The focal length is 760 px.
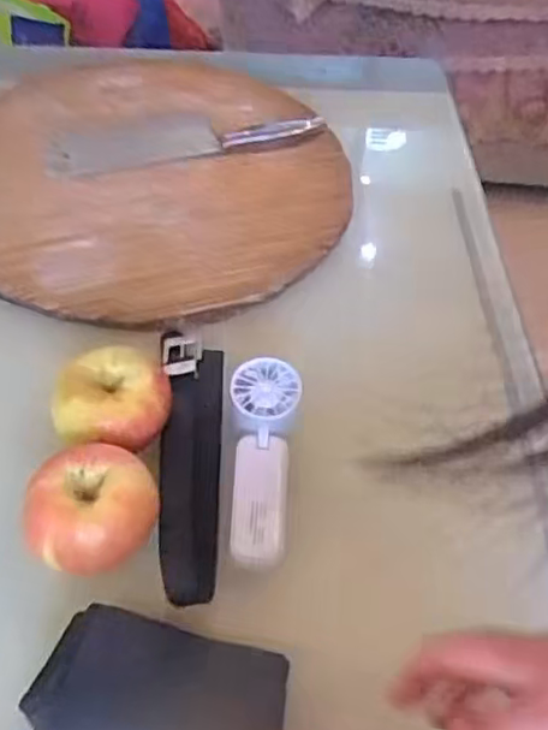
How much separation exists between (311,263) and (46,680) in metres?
0.432

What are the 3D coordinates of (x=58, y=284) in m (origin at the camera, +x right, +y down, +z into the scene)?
(-0.194, -0.072, 0.685)

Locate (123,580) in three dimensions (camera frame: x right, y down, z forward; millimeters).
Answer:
(-99, 141, 496)

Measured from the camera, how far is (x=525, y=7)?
132.8 centimetres

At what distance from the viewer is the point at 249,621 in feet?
1.613

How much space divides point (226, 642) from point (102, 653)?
0.077 m

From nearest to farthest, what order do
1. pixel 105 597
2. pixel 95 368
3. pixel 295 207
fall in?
1. pixel 105 597
2. pixel 95 368
3. pixel 295 207

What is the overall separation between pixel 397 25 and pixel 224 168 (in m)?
0.726

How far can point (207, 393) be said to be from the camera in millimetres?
610

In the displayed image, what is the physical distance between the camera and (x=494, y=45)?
1357 mm

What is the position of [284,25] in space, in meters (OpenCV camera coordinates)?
(0.018, -0.604, 1.360)

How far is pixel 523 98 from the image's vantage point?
1.411 meters

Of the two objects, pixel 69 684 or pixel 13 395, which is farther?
pixel 13 395

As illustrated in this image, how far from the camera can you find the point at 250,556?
514 mm

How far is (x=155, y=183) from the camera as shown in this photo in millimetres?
777

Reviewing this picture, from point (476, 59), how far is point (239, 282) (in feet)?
2.953

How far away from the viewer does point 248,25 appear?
1.367 meters

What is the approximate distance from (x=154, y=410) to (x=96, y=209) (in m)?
0.282

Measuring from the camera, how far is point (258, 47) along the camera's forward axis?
1.410m

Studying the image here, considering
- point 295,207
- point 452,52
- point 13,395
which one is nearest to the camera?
point 13,395

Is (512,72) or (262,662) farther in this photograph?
(512,72)

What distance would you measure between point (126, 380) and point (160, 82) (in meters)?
0.496

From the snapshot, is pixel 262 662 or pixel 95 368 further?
pixel 95 368
